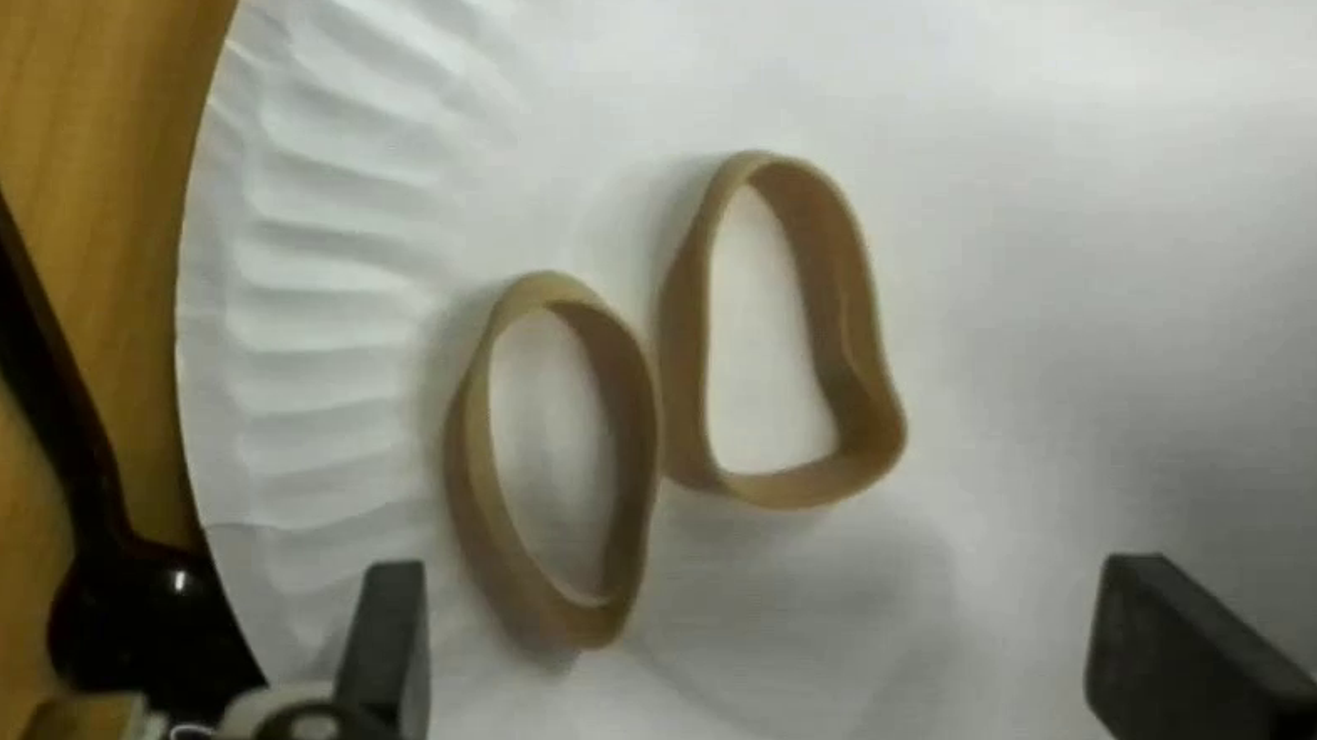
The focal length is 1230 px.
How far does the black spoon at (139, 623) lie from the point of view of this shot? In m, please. It's about 0.186 meters away.
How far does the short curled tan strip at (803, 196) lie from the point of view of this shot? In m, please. It's about 0.171 meters away.
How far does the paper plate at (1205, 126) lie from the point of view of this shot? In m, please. It's about 0.171 meters away.
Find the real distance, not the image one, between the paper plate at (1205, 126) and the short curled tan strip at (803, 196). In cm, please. It's about 5.6 centimeters.
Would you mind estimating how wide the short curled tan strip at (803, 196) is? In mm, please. That'd be about 32 millimeters.
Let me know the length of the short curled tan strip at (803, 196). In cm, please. Somewhere around 5.3 centimeters.
